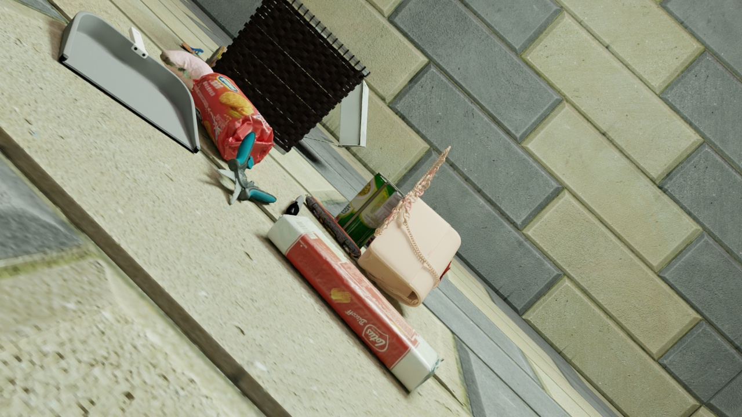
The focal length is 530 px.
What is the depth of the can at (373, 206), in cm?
87.0
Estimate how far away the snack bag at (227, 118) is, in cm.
73.9
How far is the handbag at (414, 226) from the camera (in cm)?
77.0
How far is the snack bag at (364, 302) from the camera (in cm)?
56.7
